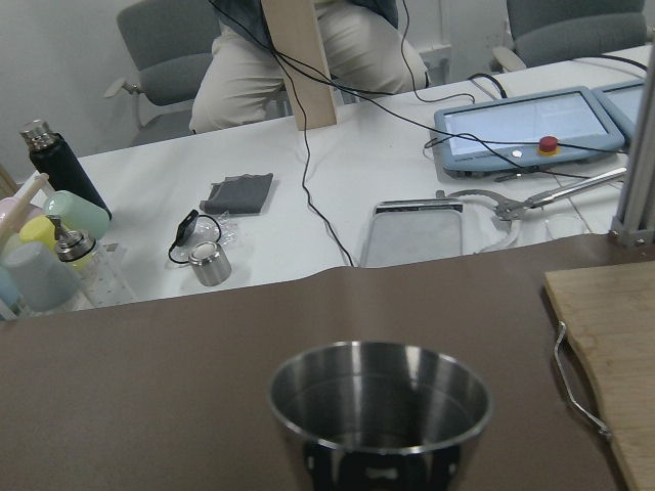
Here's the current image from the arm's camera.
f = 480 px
Operator: what is distance of the point at (345, 115) to the camera
I need it in cm.
Robot: Approximately 113 centimetres.
Operator: Quick one: depth of the point at (445, 89) (cm)?
Robot: Approximately 112 centimetres.
Operator: How much farther into the scene does the point at (72, 361) lie than the point at (634, 344) (cm)?
Robot: Approximately 15 centimetres.
Operator: Which is the more distant of the point at (376, 96) and the point at (22, 382)?
Robot: The point at (376, 96).
Operator: Is the point at (85, 423) less than 30 centimetres out from the lens?
Robot: Nope.
